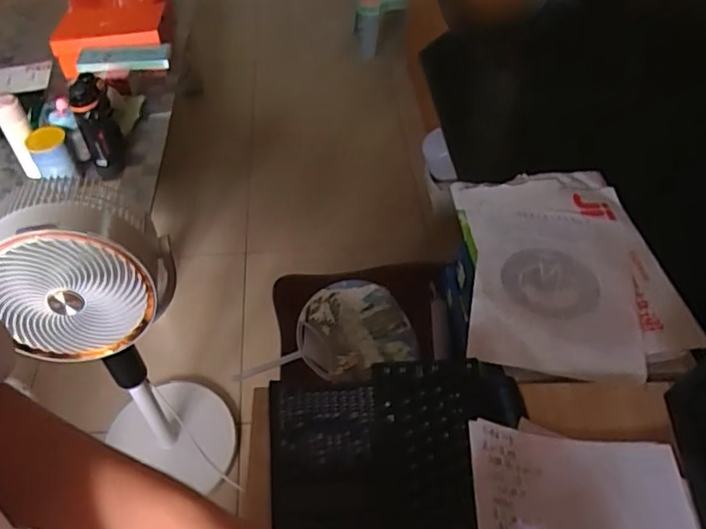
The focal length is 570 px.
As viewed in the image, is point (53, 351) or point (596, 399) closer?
point (596, 399)

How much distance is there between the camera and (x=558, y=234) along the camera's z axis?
2.981 ft

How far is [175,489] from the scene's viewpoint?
0.317 metres

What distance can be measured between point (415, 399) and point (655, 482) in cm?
24.5

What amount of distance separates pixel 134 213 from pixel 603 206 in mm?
751

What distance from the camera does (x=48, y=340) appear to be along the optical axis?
88.6 cm

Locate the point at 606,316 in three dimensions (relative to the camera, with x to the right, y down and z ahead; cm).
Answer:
(33.1, 6.9, 79.9)

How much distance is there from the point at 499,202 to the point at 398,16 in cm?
189.8

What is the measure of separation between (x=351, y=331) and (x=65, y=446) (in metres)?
0.721

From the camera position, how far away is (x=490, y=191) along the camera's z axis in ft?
3.118

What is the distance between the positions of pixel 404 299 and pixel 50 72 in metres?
1.552

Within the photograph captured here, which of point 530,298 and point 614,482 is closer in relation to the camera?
point 614,482

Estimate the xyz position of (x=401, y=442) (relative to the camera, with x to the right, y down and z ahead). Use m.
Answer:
(0.052, 0.198, 0.646)

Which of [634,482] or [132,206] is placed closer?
[634,482]

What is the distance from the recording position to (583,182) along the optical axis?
0.987 meters

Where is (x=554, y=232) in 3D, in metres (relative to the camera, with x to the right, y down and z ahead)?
(0.301, -0.049, 0.910)

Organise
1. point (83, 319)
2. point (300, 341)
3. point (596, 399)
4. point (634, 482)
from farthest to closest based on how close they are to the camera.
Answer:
point (300, 341) → point (83, 319) → point (596, 399) → point (634, 482)

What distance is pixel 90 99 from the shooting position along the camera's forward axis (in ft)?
4.743

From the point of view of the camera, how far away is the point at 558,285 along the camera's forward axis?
84.0 centimetres

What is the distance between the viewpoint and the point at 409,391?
26.73 inches

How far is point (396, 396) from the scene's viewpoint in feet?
2.219

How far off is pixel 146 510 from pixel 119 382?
879 millimetres

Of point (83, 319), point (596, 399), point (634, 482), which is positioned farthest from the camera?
point (83, 319)
